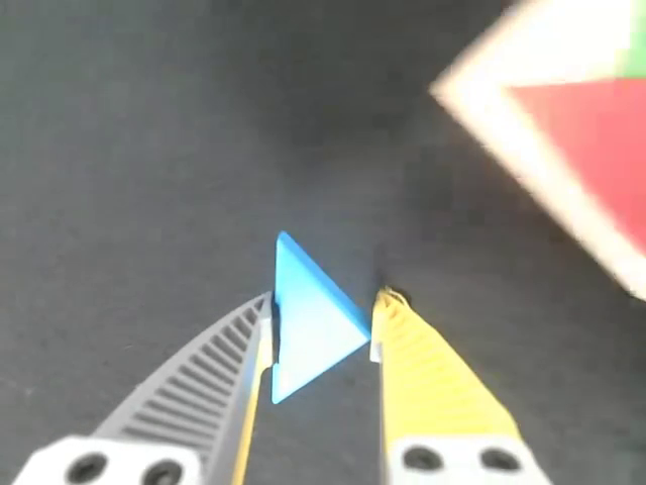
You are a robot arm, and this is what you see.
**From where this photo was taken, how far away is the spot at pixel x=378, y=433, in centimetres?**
21.6 centimetres.

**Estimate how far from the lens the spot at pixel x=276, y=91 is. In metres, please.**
0.154 metres.

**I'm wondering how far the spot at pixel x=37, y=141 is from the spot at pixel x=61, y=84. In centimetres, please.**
2.3 centimetres.

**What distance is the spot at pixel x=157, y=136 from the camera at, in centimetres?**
16.2 centimetres.

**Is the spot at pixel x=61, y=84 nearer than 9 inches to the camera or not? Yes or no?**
Yes.

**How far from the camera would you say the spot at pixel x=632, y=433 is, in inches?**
8.3 inches.

